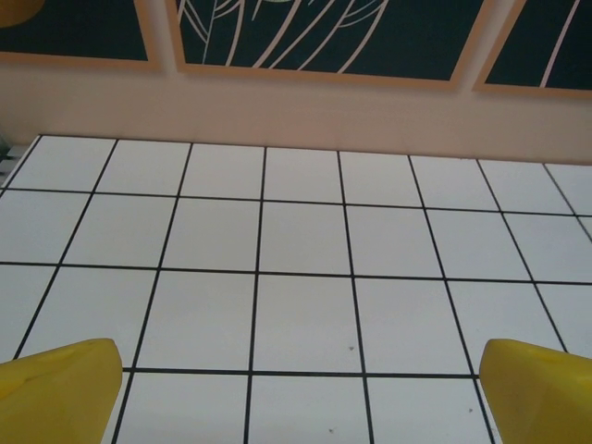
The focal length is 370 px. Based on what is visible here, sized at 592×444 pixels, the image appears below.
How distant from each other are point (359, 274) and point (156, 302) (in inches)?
8.05

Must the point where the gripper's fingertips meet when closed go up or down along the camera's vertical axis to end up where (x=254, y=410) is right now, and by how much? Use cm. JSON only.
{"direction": "down", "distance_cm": 11.7}

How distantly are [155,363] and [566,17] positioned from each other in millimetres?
526

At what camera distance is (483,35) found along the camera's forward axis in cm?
38.9

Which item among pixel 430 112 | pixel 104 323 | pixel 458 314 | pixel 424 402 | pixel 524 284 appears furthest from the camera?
pixel 430 112

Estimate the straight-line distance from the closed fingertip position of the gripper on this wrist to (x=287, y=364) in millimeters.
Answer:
245

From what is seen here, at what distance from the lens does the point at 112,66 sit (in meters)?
0.412

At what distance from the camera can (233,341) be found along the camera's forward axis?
1.085 feet

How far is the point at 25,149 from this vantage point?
0.483m

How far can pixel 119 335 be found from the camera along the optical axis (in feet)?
1.070

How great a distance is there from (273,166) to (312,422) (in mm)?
303

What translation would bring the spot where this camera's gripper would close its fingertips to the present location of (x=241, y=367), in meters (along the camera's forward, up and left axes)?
(0.223, -0.090, 0.047)

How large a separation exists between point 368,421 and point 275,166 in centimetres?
31.1

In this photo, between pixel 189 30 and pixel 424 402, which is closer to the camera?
pixel 424 402

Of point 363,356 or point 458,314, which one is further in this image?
point 458,314

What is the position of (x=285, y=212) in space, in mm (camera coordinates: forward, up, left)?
(431, 14, 10)

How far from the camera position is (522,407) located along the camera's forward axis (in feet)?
0.259

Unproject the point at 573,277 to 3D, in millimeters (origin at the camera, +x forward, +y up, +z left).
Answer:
(402, -60, -310)

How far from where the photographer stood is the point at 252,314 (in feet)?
1.142

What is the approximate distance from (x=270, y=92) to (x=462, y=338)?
0.340m

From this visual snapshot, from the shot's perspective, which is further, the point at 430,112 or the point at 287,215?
the point at 430,112

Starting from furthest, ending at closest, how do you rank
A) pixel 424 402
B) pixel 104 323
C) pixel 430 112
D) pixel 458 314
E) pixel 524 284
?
pixel 430 112 → pixel 524 284 → pixel 458 314 → pixel 104 323 → pixel 424 402

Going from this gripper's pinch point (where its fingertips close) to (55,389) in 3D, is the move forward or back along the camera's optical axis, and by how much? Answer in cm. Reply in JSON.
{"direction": "back", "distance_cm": 2.3}

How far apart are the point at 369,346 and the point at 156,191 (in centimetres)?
29.6

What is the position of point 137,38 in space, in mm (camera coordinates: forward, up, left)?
(389, 199, 168)

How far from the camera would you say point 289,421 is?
0.293 m

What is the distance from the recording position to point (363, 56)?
40.7 centimetres
